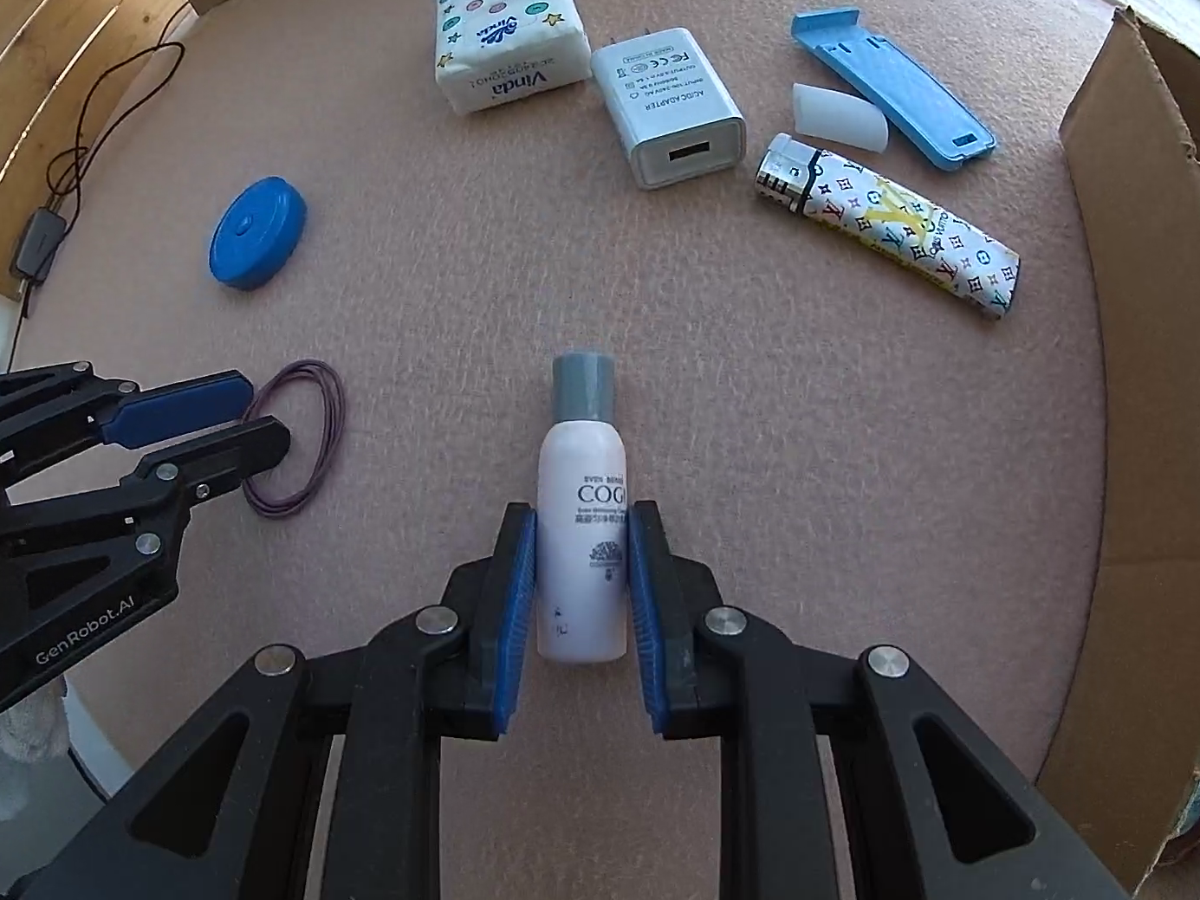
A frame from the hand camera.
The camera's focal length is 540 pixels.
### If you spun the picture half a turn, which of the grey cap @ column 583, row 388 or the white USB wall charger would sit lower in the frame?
the white USB wall charger

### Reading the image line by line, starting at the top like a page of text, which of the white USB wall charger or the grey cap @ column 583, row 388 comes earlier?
the white USB wall charger

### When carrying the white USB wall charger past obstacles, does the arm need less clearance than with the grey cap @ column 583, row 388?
no

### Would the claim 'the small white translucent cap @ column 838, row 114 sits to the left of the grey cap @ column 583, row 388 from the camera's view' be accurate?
no

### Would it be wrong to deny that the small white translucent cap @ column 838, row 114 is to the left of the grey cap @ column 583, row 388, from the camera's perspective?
no

